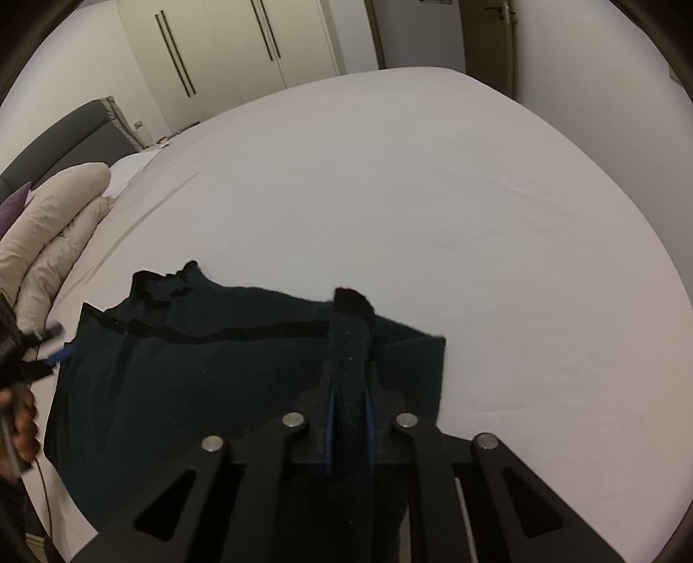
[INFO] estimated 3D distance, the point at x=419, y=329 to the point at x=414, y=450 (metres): 0.104
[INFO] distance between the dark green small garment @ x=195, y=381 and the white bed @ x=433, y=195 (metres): 0.259
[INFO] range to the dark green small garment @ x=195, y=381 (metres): 0.157
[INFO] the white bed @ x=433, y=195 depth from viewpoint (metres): 0.234
